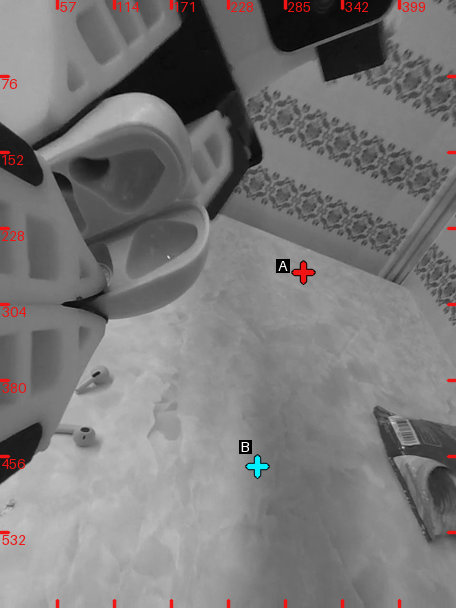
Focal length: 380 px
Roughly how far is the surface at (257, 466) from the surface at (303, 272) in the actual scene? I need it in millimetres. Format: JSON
{"value_mm": 423}
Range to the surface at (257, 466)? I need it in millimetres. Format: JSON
{"value_mm": 319}
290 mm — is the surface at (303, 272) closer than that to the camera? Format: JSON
{"value": false}
